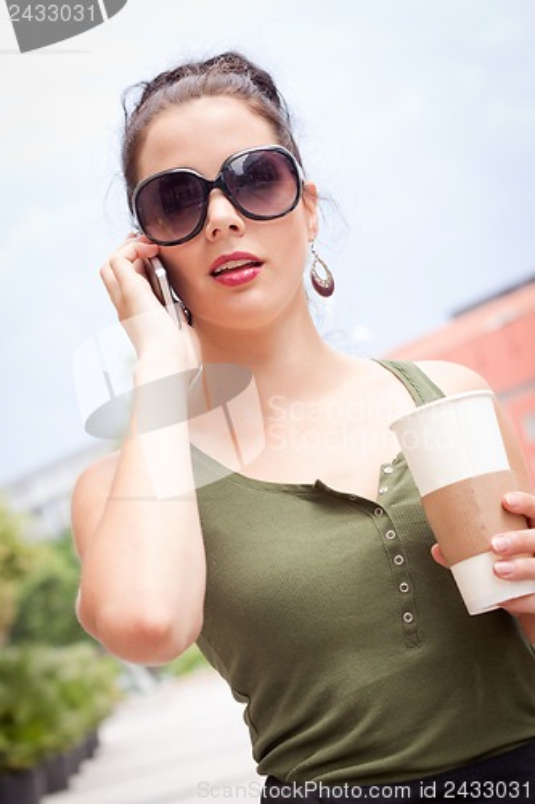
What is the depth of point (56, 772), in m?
6.430
